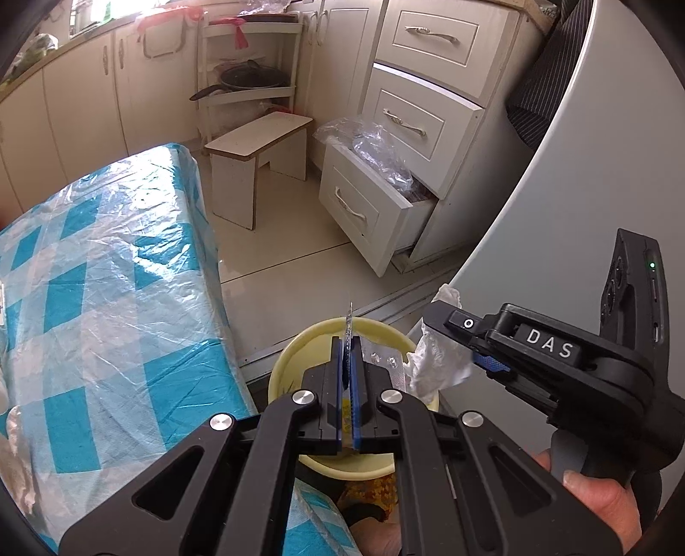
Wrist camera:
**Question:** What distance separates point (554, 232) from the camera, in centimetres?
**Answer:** 21.0 centimetres

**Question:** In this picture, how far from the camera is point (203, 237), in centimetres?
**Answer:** 43.7 centimetres

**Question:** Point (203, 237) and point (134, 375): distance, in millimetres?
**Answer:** 375 millimetres

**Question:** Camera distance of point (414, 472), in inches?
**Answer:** 1.8 inches

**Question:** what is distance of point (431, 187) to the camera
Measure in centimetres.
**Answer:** 51.1 centimetres

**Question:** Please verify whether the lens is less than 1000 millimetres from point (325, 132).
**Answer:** Yes

